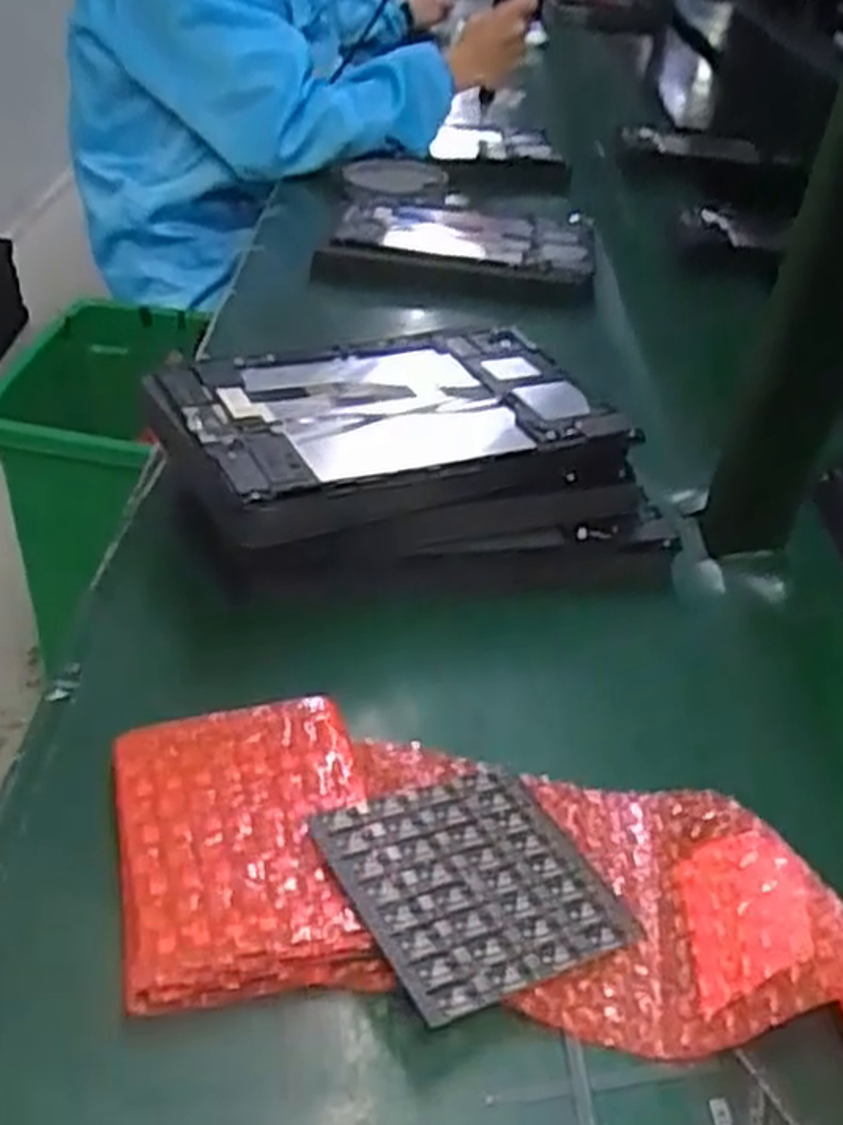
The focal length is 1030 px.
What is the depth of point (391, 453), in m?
0.57
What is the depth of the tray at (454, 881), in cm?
41.1
